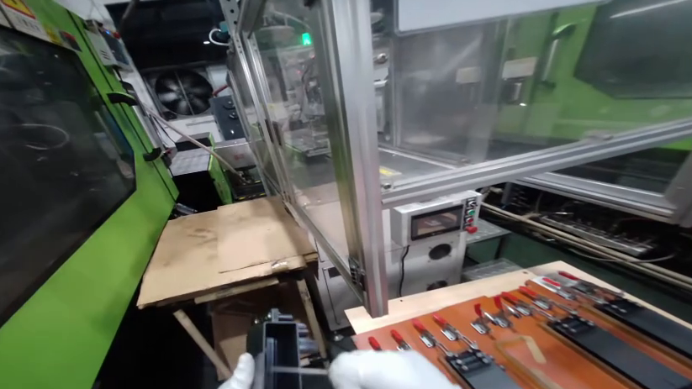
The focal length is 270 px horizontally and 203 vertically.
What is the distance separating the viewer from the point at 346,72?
0.778ft

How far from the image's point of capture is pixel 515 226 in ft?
7.90

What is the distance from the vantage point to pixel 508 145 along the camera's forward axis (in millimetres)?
2343

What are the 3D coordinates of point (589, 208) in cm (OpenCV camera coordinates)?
(141.3, 10.8, 197.9)

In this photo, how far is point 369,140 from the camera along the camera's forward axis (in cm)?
28.1

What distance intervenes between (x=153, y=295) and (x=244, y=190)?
120.18 inches

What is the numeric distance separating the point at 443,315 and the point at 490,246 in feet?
3.33

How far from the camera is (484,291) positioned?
3.275 feet

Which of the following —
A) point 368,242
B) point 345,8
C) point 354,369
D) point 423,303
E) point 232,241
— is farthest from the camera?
point 423,303

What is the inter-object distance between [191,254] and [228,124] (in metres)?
3.86

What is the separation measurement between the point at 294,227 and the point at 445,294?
58.7 cm

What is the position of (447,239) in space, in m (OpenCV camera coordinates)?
(0.413, 0.256, 1.268)

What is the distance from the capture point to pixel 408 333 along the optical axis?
2.576ft

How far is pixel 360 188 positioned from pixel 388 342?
707mm

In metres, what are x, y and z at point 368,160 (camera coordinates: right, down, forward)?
(0.020, -0.048, 0.295)

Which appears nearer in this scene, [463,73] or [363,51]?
[363,51]

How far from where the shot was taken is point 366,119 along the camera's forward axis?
26.7 centimetres

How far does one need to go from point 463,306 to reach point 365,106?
0.87m

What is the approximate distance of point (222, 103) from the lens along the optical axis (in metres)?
3.74

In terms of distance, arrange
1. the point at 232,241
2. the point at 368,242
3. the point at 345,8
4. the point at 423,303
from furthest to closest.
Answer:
the point at 423,303, the point at 232,241, the point at 368,242, the point at 345,8

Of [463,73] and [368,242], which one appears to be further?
[463,73]

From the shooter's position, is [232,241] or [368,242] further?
[232,241]

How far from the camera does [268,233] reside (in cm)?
84.7
